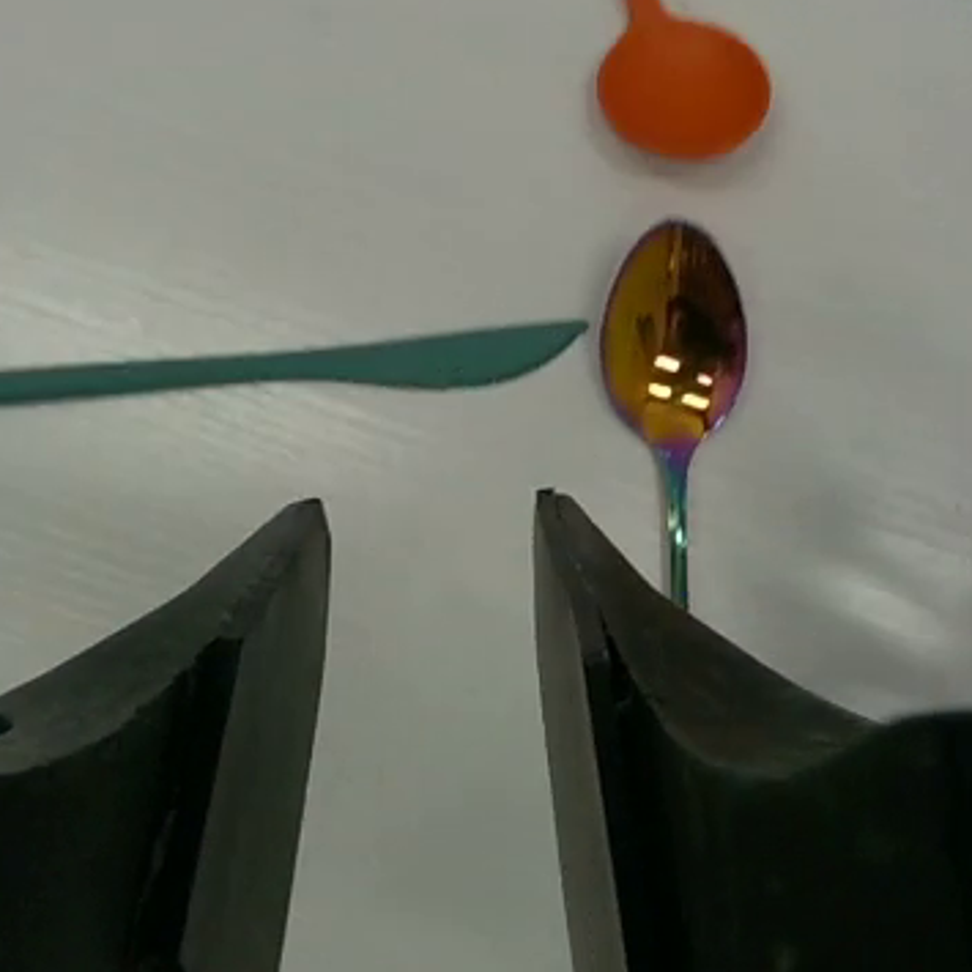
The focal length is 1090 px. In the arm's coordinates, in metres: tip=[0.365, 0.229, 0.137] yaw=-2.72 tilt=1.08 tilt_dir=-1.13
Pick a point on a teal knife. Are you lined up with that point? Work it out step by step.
Teal knife: at (458, 360)
Going straight down, the gripper lands at: (461, 555)
Offset right in the picture: about 0.000 m
Offset up in the picture: about 0.046 m
Picture right, in the arm's axes = (cos(yaw), sin(yaw)) = (cos(-2.72), sin(-2.72)) = (-0.912, -0.409)
Picture up, in the arm's axes = (-sin(yaw), cos(yaw)) = (0.409, -0.912)
Move = offset right * picture right + offset up * picture up = 0.000 * (-0.912, -0.409) + 0.046 * (0.409, -0.912) = (0.019, -0.042) m
Target = tip + move = (0.365, 0.229) + (0.019, -0.042) = (0.384, 0.187) m
Length of the move = sqrt(0.019^2 + (-0.042)^2) = 0.046 m
Lined up (within 0.02 m)? 0.046 >= 0.02, so no
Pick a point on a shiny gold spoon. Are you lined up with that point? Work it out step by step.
Shiny gold spoon: at (672, 318)
Going straight down, the gripper lands at: (461, 555)
Offset right in the picture: about 0.049 m
Offset up in the picture: about 0.051 m
Picture right, in the arm's axes = (cos(yaw), sin(yaw)) = (cos(-2.72), sin(-2.72)) = (-0.912, -0.409)
Picture up, in the arm's axes = (-sin(yaw), cos(yaw)) = (0.409, -0.912)
Move = offset right * picture right + offset up * picture up = 0.049 * (-0.912, -0.409) + 0.051 * (0.409, -0.912) = (-0.024, -0.067) m
Target = tip + move = (0.365, 0.229) + (-0.024, -0.067) = (0.341, 0.162) m
Length of the move = sqrt((-0.024)^2 + (-0.067)^2) = 0.071 m
Lined up (within 0.02 m)? 0.071 >= 0.02, so no
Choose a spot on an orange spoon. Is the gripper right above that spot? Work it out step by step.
Orange spoon: at (685, 91)
Going straight down, the gripper lands at: (461, 555)
Offset right in the picture: about 0.056 m
Offset up in the picture: about 0.108 m
Picture right, in the arm's axes = (cos(yaw), sin(yaw)) = (cos(-2.72), sin(-2.72)) = (-0.912, -0.409)
Picture up, in the arm's axes = (-sin(yaw), cos(yaw)) = (0.409, -0.912)
Move = offset right * picture right + offset up * picture up = 0.056 * (-0.912, -0.409) + 0.108 * (0.409, -0.912) = (-0.007, -0.121) m
Target = tip + move = (0.365, 0.229) + (-0.007, -0.121) = (0.358, 0.108) m
Length of the move = sqrt((-0.007)^2 + (-0.121)^2) = 0.121 m
Lined up (within 0.02 m)? 0.121 >= 0.02, so no
